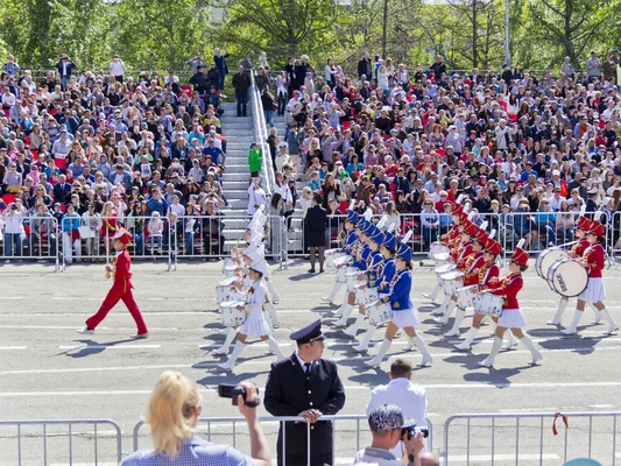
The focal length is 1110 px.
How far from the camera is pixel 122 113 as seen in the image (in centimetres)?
2910

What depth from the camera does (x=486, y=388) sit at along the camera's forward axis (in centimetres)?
1411

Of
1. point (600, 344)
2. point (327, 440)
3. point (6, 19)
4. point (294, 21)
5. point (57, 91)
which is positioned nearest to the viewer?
point (327, 440)

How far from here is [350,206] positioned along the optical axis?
2499 cm

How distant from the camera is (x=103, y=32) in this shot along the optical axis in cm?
6062

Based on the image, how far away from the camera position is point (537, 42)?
5073cm

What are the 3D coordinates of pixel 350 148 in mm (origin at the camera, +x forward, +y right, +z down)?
(27946, 997, -2125)

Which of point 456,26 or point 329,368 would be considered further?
point 456,26

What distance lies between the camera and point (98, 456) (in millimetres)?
11299

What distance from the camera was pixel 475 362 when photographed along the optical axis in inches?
614

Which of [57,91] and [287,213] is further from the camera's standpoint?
[57,91]

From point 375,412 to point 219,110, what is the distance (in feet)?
84.7

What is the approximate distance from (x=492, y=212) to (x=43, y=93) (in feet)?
41.9

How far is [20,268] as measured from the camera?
2327 centimetres

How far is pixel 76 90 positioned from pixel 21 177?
5.45 m

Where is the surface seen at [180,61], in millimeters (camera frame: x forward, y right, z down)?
(53582, -6287, -8280)

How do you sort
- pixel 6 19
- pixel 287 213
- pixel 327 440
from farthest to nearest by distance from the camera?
1. pixel 6 19
2. pixel 287 213
3. pixel 327 440

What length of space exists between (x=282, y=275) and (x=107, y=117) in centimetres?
913

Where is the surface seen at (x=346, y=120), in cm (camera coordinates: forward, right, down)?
(3068, 100, -311)

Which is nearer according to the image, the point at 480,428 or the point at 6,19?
the point at 480,428

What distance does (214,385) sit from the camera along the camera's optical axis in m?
14.2

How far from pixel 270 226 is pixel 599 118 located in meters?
11.7

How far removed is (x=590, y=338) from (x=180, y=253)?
10.2 metres
